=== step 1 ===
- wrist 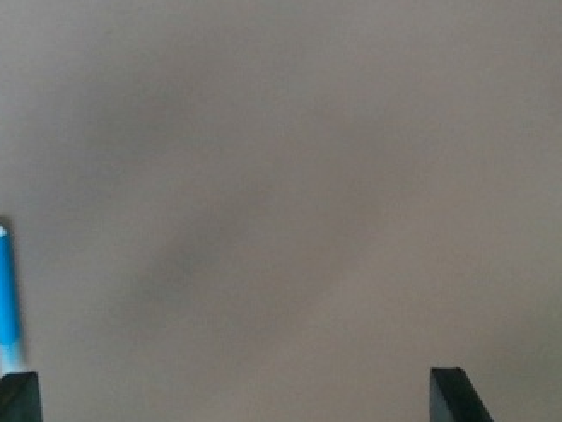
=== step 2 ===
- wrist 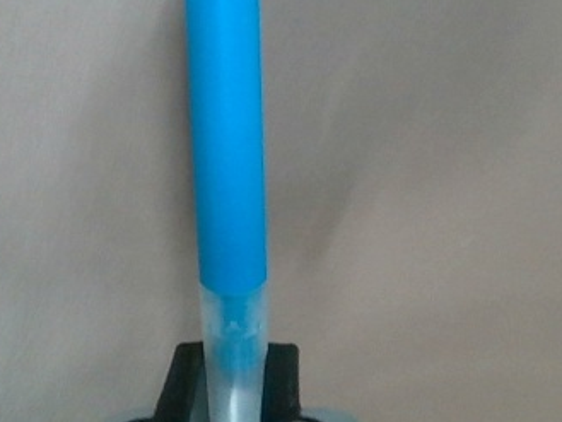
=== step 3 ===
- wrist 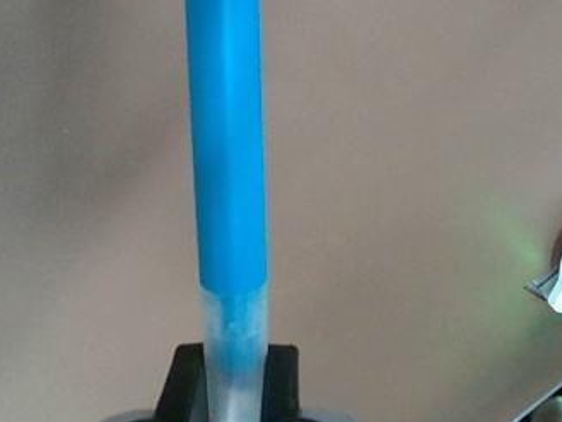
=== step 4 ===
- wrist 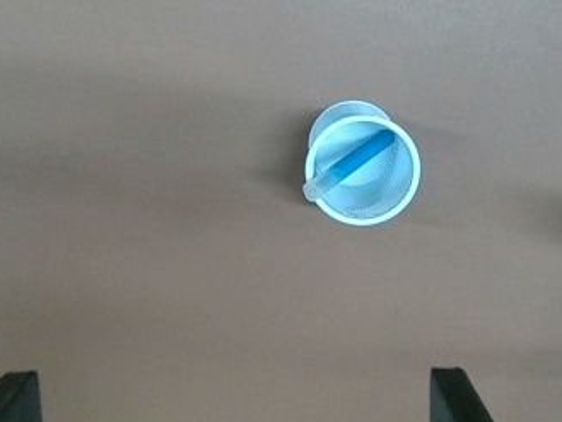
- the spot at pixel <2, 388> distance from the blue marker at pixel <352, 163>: 44.1 centimeters
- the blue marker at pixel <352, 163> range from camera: 55.8 centimeters
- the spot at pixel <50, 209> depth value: 63.8 centimeters
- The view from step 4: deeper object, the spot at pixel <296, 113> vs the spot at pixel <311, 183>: the spot at pixel <296, 113>
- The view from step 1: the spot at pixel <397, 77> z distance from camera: 45.5 centimeters
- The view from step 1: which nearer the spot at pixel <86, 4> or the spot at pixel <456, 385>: the spot at pixel <456, 385>
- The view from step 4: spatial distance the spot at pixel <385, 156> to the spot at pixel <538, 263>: 19.0 centimeters
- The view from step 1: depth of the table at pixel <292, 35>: 42.9 centimeters
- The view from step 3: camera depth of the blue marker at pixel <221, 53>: 12.5 centimeters
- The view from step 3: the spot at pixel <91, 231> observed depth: 40.8 centimeters
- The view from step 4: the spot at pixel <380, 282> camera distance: 65.2 centimeters
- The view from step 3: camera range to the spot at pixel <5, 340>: 44.6 centimeters
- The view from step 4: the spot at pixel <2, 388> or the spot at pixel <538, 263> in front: the spot at pixel <2, 388>
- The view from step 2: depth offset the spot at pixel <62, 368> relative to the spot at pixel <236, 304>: 6.0 centimeters
